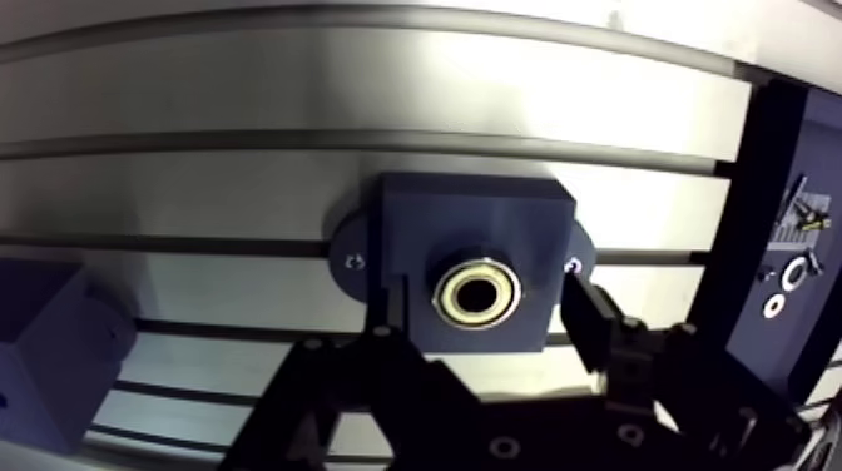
<question>For the dark blue flanged plastic housing at column 470, row 213, is its width over 7 inches? Yes or no?</question>
<answer>no</answer>
<question>In this picture, how far from the camera is the dark blue flanged plastic housing at column 470, row 213, in inches?</question>
<answer>~7.0 inches</answer>
